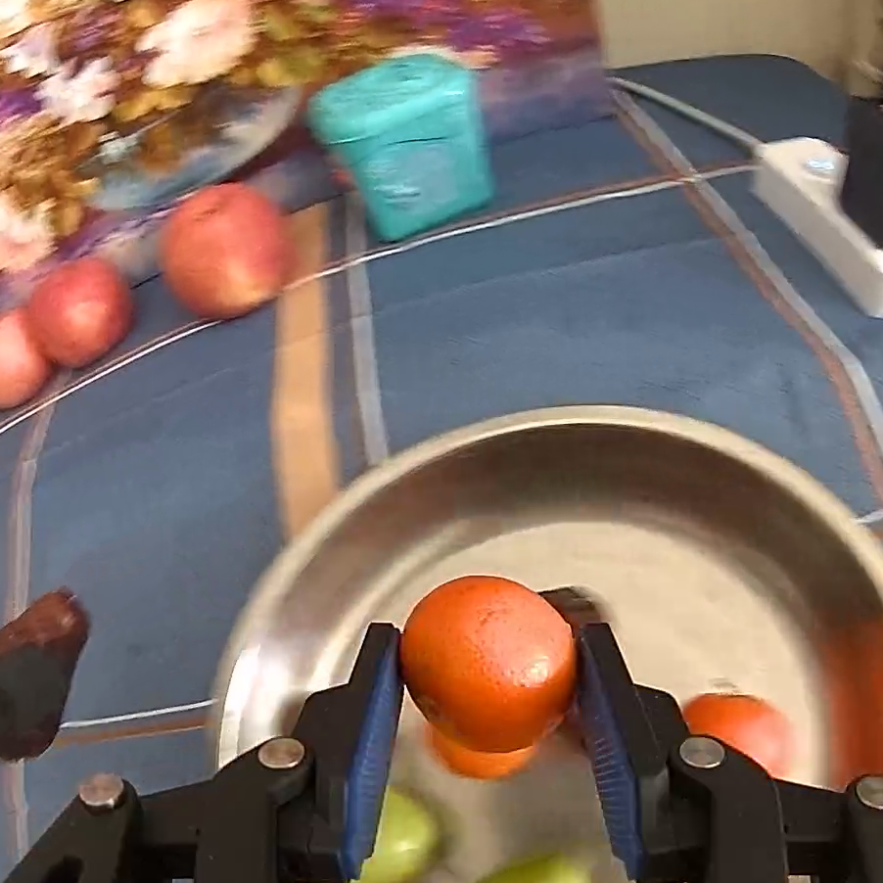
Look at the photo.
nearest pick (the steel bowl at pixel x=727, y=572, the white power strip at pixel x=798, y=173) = the steel bowl
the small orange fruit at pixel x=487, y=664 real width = 3.5 centimeters
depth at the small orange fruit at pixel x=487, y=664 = 10.3 centimeters
